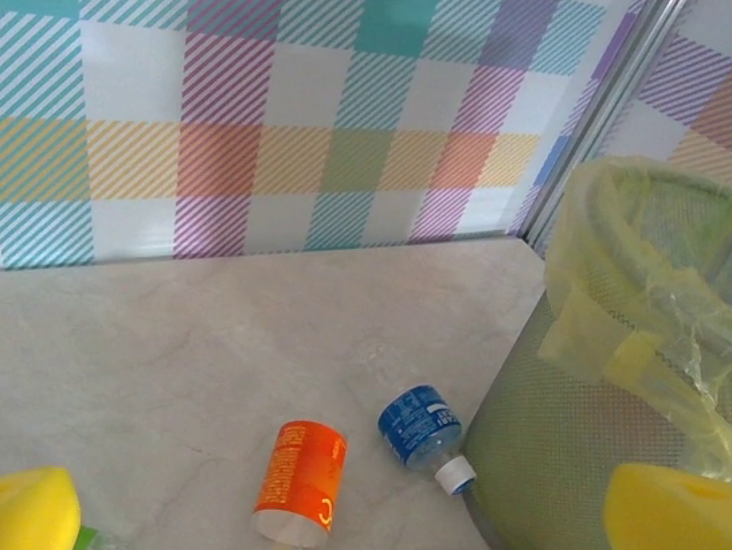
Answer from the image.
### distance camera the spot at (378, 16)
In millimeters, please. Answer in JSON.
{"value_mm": 553}

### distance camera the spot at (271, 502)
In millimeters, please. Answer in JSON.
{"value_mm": 366}

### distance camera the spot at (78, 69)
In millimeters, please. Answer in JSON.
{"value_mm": 450}

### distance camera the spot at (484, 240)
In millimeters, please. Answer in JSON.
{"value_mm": 855}

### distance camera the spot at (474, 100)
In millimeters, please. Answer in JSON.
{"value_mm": 693}

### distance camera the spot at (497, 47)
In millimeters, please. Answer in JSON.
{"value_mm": 654}

